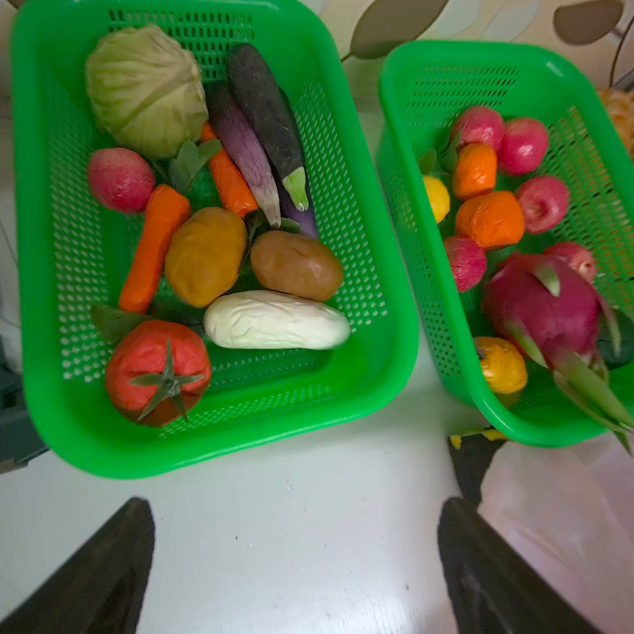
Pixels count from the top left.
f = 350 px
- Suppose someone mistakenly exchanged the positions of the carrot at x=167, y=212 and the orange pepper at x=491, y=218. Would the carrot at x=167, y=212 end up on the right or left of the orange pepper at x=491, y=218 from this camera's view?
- Right.
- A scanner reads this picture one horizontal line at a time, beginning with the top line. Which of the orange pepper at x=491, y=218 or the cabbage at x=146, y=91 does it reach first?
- The cabbage.
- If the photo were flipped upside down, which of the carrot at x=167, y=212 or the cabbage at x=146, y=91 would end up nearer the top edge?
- The carrot.
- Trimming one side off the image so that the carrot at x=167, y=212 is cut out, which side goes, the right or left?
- Left.
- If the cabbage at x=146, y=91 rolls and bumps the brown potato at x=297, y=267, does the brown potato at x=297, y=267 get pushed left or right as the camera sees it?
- Right.
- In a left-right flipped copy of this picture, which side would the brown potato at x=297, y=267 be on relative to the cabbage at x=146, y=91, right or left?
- Left.
